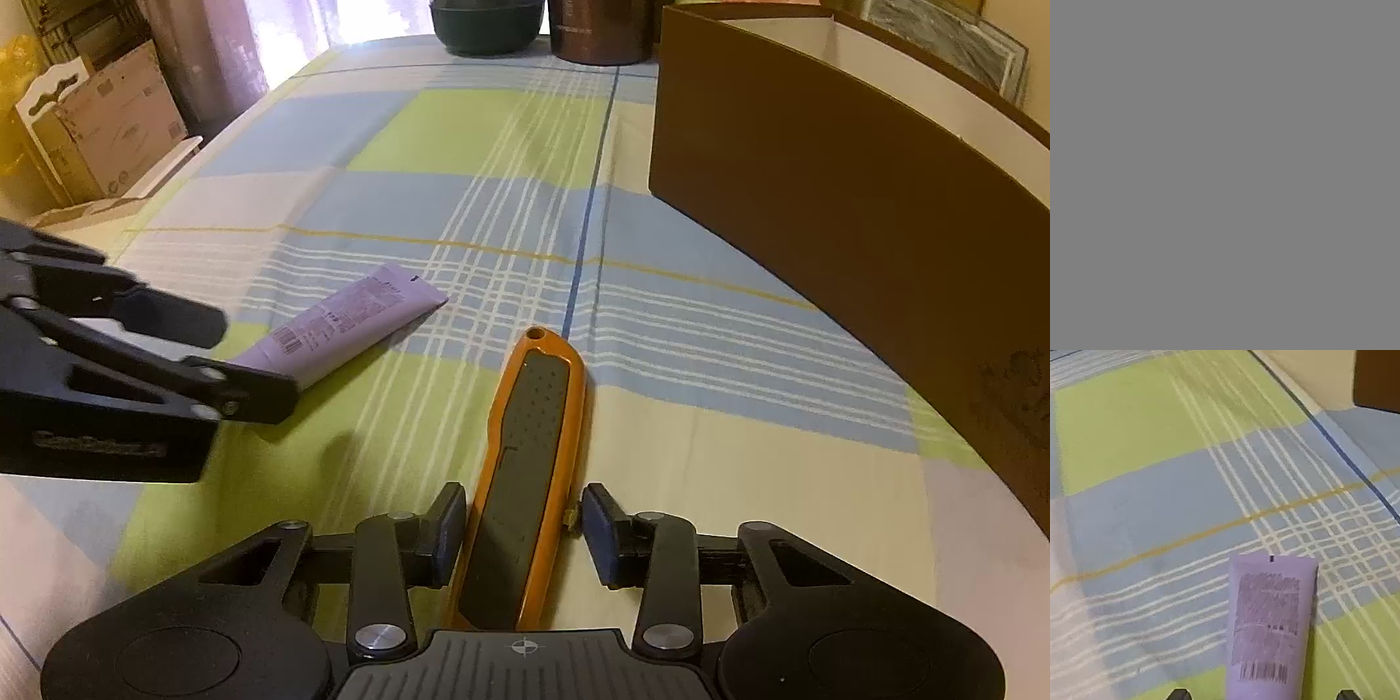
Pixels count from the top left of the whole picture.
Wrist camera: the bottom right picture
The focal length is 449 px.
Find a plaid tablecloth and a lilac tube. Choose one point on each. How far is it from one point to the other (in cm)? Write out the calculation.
Plaid tablecloth: pixel (1132, 461), depth ≈ 28.1 cm
Lilac tube: pixel (1267, 652), depth ≈ 18.2 cm
Gap across the image ≈ 14.2 cm
Depth gap = 28.1 - 18.2 = 9.9 cm
Distance = √(gap across the image² + depth gap²) = √(14.2² + 9.9²) = 17.3 cm
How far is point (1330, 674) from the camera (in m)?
0.200
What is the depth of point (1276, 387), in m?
0.320
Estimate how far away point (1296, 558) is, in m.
0.233
